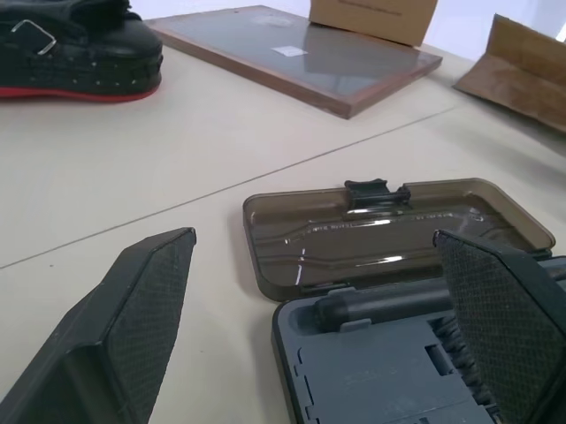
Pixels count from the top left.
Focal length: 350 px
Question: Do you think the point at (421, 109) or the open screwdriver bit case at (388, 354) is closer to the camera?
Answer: Between the point at (421, 109) and the open screwdriver bit case at (388, 354), the one that comes first in depth is the open screwdriver bit case at (388, 354).

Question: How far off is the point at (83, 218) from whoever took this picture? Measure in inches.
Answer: In camera coordinates, the point at (83, 218) has a depth of 8.4 in.

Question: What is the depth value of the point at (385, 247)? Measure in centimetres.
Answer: The distance from the camera to the point at (385, 247) is 21.2 cm.

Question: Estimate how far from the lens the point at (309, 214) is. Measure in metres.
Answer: From where the picture was taken, the point at (309, 214) is about 0.230 m away.

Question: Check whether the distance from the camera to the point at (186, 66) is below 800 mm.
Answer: yes

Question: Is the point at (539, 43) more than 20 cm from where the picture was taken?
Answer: yes

